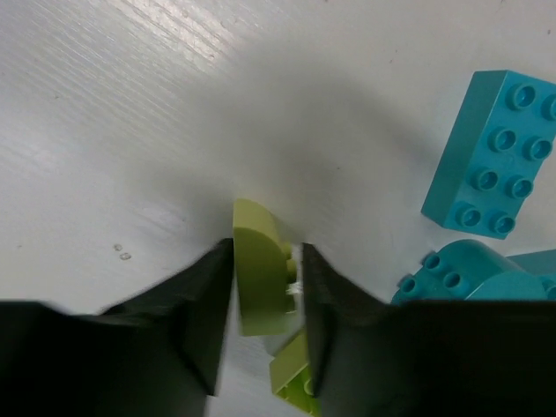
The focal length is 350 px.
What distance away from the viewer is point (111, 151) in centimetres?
13.6

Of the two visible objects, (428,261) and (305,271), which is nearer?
(305,271)

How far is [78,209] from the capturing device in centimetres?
14.2

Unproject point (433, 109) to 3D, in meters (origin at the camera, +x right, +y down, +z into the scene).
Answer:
(0.065, -0.041, 0.144)

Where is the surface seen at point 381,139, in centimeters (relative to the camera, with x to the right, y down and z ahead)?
(4.4, -2.9, 14.6)

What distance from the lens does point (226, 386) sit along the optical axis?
18.2 cm

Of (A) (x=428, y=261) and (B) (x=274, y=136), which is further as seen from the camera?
(A) (x=428, y=261)

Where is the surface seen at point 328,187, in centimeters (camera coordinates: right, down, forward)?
(2.2, -0.9, 15.1)

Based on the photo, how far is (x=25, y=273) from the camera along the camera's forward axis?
5.86 inches

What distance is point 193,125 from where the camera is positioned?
13.6cm

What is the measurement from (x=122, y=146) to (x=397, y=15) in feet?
0.387

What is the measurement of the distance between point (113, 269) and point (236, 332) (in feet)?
0.214

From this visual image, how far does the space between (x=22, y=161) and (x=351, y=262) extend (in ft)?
0.474

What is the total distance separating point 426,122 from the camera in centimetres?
14.6

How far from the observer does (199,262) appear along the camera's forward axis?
0.371 ft

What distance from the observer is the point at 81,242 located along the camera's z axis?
147mm

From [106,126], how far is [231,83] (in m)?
0.051

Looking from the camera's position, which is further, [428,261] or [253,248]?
[428,261]

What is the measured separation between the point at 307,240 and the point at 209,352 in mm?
72

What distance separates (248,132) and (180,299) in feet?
0.256

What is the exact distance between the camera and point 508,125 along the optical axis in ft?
0.428
